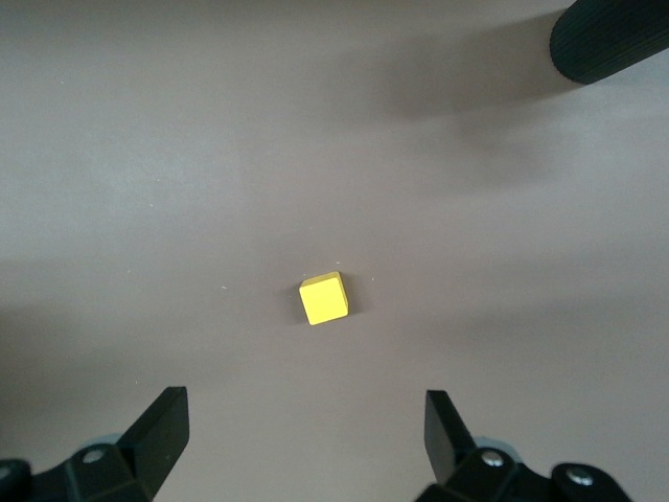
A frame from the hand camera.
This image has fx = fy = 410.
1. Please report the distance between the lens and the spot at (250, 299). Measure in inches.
roughly 21.4 inches
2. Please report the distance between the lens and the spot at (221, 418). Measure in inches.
roughly 22.4 inches
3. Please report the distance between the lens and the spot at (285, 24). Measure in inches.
roughly 19.5 inches
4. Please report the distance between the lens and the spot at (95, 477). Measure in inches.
roughly 3.9 inches
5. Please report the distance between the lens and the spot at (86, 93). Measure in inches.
roughly 20.2 inches
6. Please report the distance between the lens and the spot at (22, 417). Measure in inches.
roughly 22.7 inches
